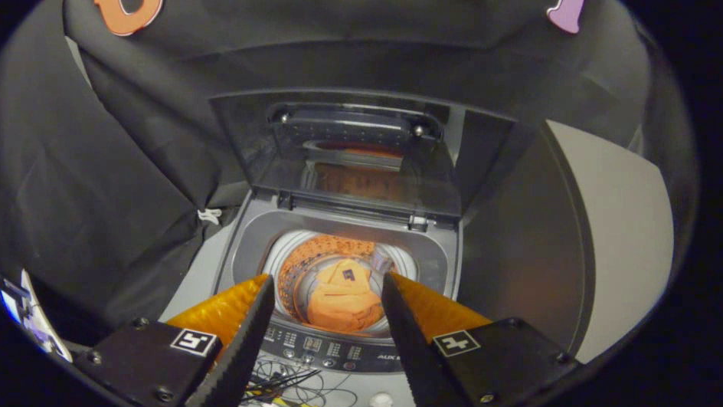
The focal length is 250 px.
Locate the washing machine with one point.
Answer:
(339, 270)

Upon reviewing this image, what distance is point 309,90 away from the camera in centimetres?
22.2

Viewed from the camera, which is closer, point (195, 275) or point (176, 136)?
point (176, 136)

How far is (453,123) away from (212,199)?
1029 millimetres

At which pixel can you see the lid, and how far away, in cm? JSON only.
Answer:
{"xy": [357, 159], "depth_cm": 29.2}

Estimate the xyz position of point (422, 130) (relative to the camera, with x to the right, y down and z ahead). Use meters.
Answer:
(0.065, -0.086, 0.243)

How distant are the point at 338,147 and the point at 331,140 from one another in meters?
0.014

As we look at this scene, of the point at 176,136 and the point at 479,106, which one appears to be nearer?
the point at 479,106

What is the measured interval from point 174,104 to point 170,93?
0.164 feet

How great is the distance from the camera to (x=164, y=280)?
2.771 feet

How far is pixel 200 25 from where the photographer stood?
12.33 inches

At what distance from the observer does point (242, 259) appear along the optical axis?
34.9 centimetres

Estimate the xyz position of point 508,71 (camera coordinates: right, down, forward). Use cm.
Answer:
(36.6, -34.0, 42.4)

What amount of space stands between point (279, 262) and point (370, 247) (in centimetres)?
16.1

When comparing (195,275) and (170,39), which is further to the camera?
(195,275)

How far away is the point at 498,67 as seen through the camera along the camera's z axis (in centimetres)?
42.1

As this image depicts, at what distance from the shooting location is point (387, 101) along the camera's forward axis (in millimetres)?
223

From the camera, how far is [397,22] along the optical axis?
0.350 meters

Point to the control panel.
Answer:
[327, 350]

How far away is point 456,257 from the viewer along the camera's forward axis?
0.338m
